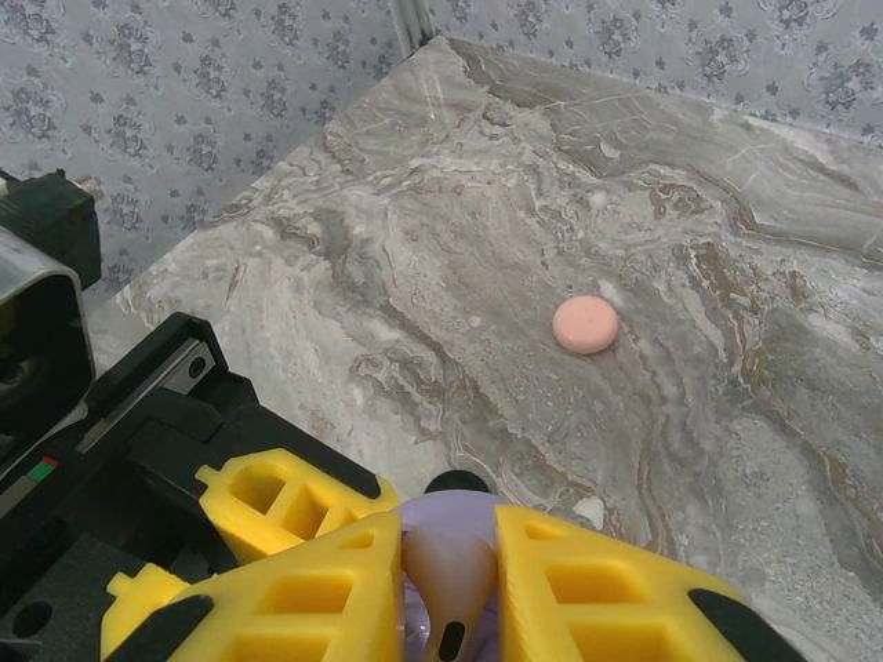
To grasp the pink disc, the gripper must open about 4.9 cm.
In this photo, of the pale earbud and the pink disc, the one closer to the camera is the pale earbud.
The photo places the case at a depth of 9.8 cm.
